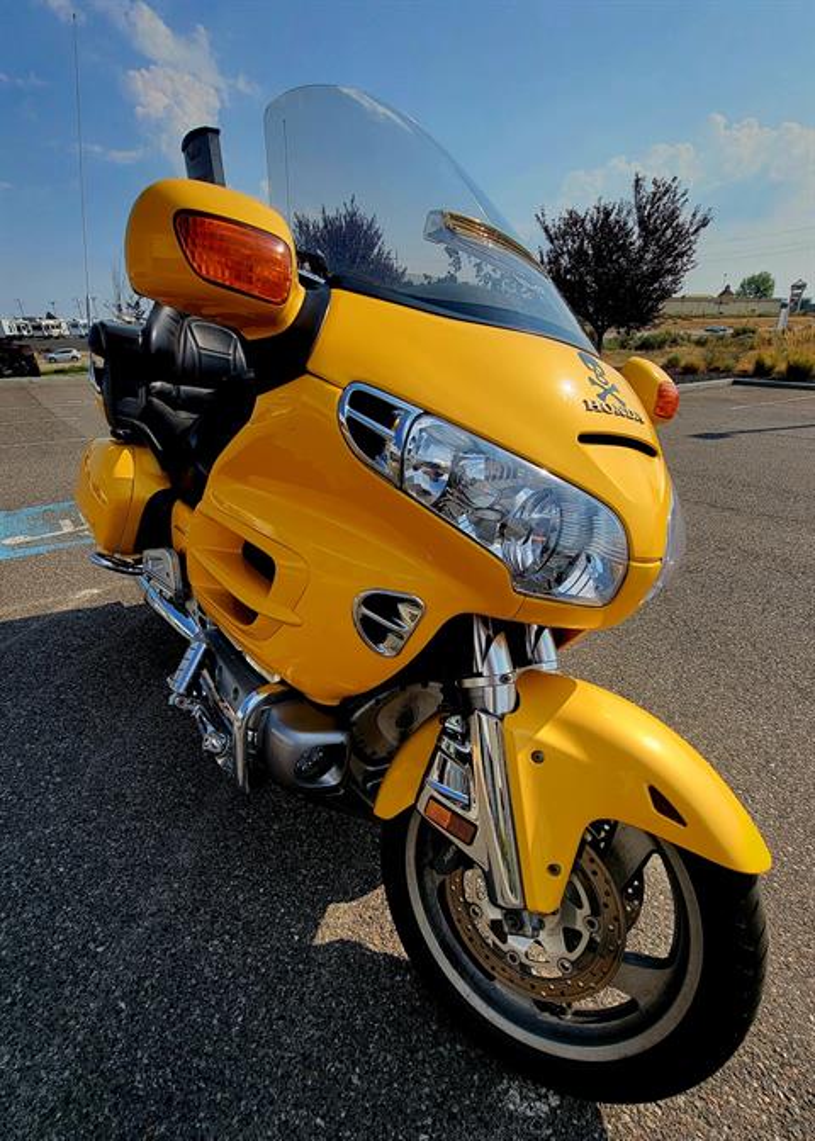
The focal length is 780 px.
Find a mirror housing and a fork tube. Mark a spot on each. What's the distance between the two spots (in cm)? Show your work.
Mirror housing: at (214, 255), depth ≈ 103.8 cm
Fork tube: at (496, 807), depth ≈ 109.7 cm
Difference in the image plane ≈ 83.9 cm
Depth difference = 109.7 - 103.8 = 5.9 cm
Straight-line distance = √(difference in the image plane² + depth difference²) = √(83.9² + 5.9²) = 84.1 cm
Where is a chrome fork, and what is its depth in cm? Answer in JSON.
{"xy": [479, 771], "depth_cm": 110.7}
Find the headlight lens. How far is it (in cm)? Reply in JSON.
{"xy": [517, 513], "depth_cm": 103.8}
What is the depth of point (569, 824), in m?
1.070
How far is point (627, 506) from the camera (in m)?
1.059
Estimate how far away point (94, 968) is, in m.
1.358
